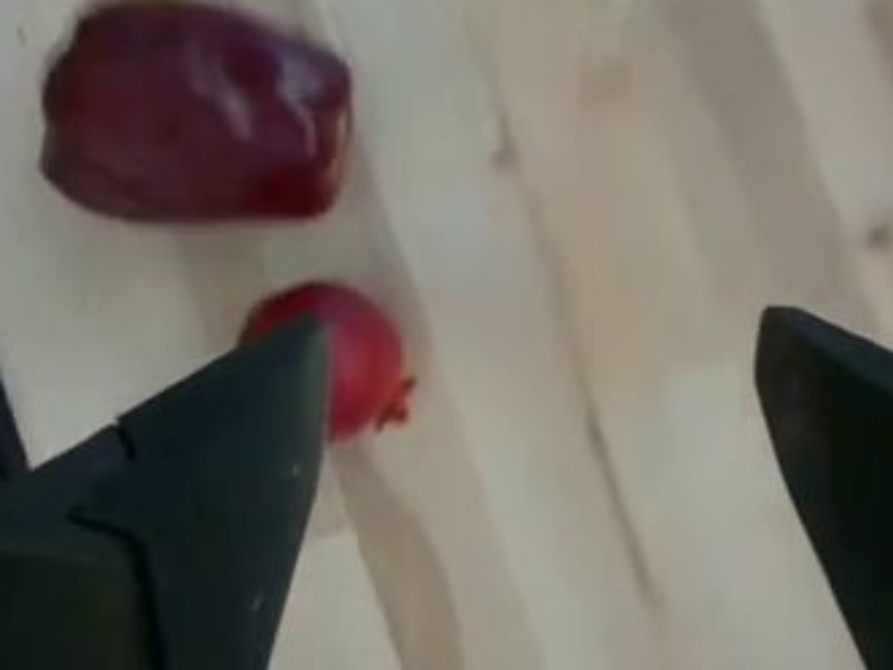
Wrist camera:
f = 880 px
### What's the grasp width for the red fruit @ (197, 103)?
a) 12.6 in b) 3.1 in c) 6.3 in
b

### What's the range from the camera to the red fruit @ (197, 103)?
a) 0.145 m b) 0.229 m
b

